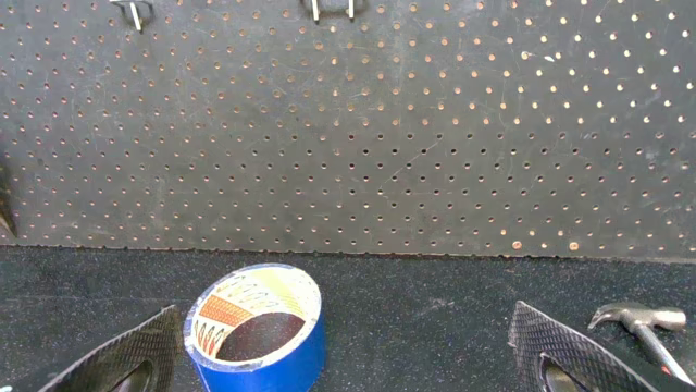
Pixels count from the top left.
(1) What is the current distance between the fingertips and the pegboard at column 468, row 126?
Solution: 24.8 centimetres
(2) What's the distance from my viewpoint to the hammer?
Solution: 26.3 centimetres
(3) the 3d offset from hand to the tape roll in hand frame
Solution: Left 7.9 centimetres, down 15.5 centimetres and forward 13.9 centimetres
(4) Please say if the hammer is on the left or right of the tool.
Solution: Right
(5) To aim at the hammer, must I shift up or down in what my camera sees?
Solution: Down
